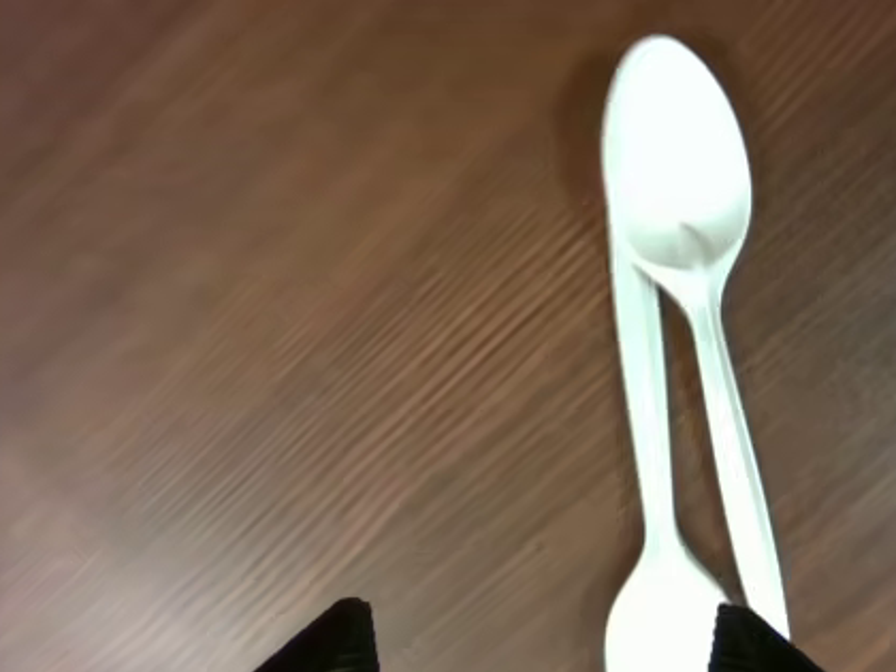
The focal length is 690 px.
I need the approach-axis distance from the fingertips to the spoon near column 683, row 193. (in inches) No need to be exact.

Approximately 4 in.

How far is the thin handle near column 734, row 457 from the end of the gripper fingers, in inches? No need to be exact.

Approximately 4 in.

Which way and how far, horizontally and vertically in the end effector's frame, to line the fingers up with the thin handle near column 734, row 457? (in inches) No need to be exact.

2 in right and 1 in down.

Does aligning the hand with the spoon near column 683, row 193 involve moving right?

Yes.

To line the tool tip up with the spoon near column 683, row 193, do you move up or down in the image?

Up.

